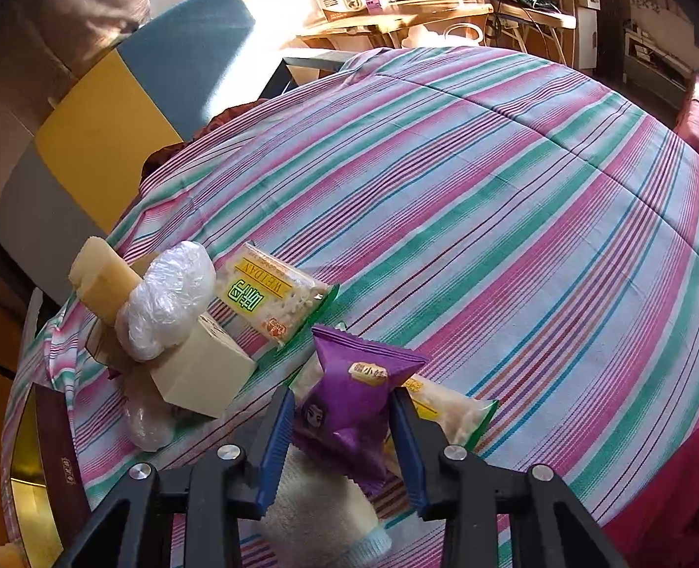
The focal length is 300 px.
Depth check: is the cream carton @ (x=204, y=370) in front of the purple snack packet @ (x=347, y=404) from the camera's point of view?
no
Distance of the yellow-green cracker packet @ (x=274, y=295) relative to the rolled cream towel @ (x=323, y=526)?
0.141 m
Does the rolled cream towel @ (x=323, y=526) lie beyond 0.07 m of the camera?
yes
Which is further off, pixel (x=469, y=341) or pixel (x=299, y=334)?
Pixel (x=299, y=334) sits farther back.
Work out how far the yellow-green cracker packet @ (x=274, y=295) is from the camera's viewpoint.
Maybe 0.194 m.
How far off is pixel (x=290, y=557) from whoever took this picture?
Looks like 0.088 m.
Check whether pixel (x=499, y=250) lies at a greater depth than pixel (x=287, y=193).
no
Range to pixel (x=361, y=406)?
Approximately 0.105 m.
